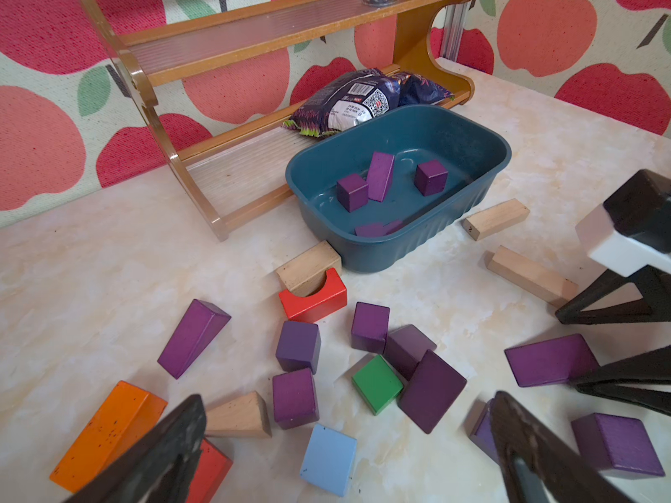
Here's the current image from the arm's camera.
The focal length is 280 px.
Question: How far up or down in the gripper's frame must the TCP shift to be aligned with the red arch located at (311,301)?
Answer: 6.8 centimetres down

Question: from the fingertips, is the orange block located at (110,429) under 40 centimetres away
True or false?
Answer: true

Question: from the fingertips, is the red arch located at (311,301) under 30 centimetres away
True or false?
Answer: true

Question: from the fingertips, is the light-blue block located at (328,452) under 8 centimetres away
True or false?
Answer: false

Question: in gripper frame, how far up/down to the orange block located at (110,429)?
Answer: 10.6 centimetres down

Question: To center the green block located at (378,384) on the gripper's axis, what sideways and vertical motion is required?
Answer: 2.7 centimetres right and 10.1 centimetres down

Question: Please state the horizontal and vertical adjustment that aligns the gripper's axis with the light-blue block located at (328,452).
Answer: 1.0 centimetres left and 10.5 centimetres down

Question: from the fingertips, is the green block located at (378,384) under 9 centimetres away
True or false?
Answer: false

